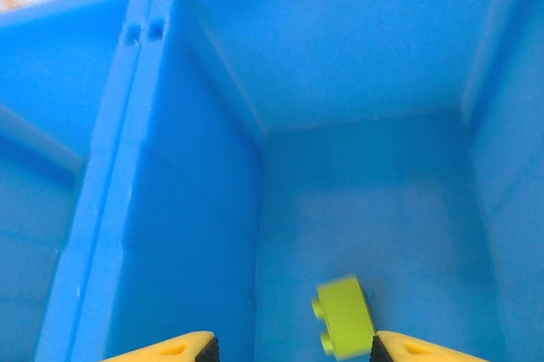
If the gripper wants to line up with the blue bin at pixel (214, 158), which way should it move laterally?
Left
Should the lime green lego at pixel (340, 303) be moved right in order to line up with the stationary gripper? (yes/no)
No
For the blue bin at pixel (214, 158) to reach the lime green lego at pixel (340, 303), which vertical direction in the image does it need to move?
Down
